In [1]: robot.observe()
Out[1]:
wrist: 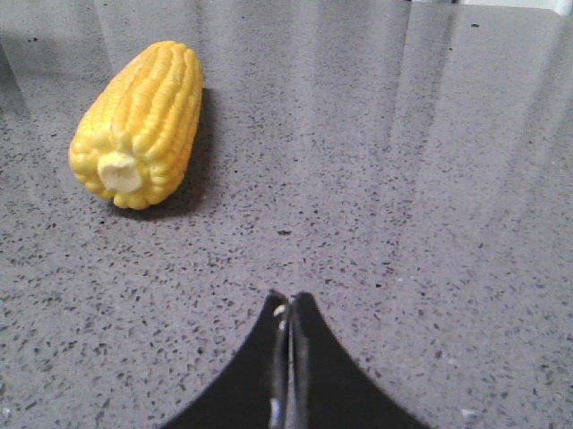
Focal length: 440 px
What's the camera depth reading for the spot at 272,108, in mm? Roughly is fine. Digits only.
314
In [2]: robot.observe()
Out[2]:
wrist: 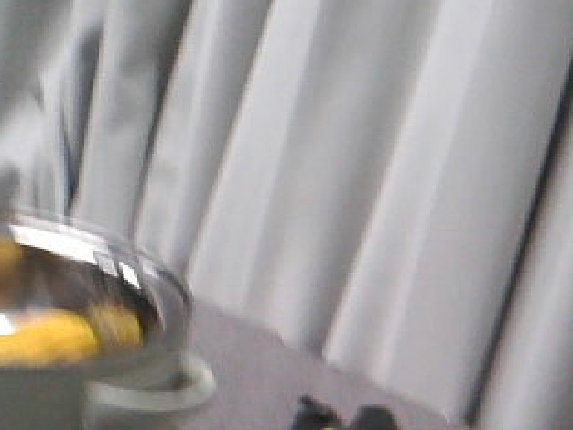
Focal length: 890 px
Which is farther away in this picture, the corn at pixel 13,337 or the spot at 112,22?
spot at 112,22
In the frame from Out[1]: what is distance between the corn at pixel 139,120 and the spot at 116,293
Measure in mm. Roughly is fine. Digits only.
74
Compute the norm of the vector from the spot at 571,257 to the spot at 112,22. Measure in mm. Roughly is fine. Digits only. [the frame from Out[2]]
535
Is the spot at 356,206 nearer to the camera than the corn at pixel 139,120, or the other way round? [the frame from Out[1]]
corn at pixel 139,120
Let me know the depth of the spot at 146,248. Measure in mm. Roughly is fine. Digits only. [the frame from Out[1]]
194
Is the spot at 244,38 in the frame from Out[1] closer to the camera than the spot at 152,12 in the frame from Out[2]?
Yes.
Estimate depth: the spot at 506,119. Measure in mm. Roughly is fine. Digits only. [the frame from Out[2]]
743
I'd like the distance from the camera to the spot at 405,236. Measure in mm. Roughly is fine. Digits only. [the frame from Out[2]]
810
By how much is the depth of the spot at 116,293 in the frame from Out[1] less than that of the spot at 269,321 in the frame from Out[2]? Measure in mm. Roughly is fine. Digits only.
734
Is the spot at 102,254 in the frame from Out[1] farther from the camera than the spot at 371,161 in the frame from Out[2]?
No.
